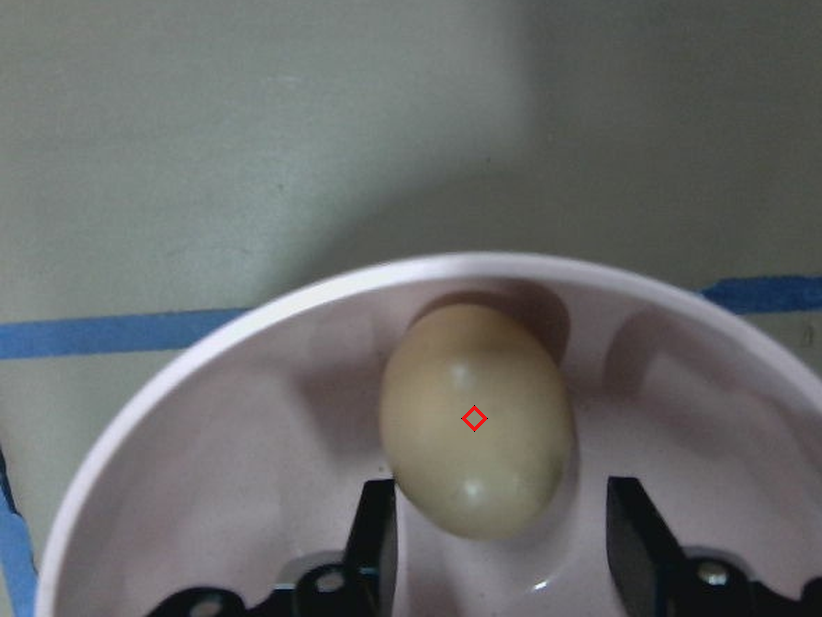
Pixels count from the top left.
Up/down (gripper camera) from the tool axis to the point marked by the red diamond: up
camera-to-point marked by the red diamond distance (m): 0.140
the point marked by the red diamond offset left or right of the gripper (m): left: 0.007
